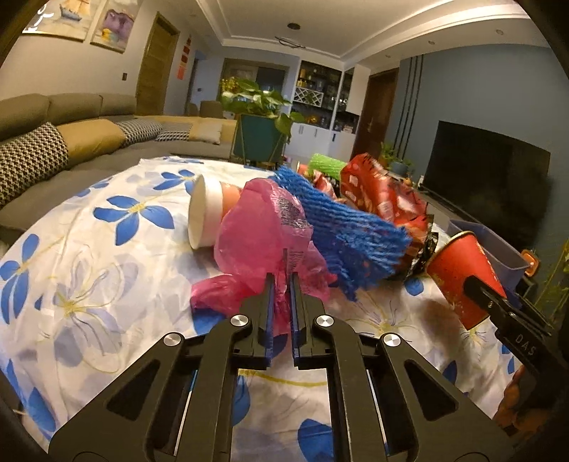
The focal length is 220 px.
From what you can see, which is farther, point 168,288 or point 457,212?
point 457,212

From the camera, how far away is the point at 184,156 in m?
1.42

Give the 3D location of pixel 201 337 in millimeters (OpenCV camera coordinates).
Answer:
(-32, 43, 73)

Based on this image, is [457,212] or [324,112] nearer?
[457,212]

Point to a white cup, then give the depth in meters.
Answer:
(203, 213), 0.178 meters

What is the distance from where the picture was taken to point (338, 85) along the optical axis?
408.2 centimetres

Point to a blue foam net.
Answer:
[341, 231]

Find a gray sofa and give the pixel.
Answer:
[89, 168]

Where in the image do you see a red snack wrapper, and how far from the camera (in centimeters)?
(384, 192), 19.0 centimeters

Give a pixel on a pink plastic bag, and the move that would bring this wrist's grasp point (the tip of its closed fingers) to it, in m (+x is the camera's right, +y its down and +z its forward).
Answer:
[260,231], offset (-0.014, -0.032, 0.003)

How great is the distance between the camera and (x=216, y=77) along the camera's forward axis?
12.587 ft

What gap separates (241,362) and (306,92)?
17.087ft

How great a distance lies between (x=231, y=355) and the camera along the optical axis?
0.06 m

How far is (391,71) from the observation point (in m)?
2.75

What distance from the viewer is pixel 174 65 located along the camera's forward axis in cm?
244.6

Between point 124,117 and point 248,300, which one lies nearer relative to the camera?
point 248,300

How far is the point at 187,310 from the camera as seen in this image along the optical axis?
0.14m

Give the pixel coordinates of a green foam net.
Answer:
(325, 164)

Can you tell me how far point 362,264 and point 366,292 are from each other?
0.244 ft

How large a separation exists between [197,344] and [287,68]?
207.65 inches

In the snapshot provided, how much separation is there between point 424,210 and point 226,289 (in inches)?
7.84

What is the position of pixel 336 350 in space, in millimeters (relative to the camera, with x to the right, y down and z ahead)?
(18, 41, 62)

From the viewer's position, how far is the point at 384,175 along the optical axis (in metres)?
0.20
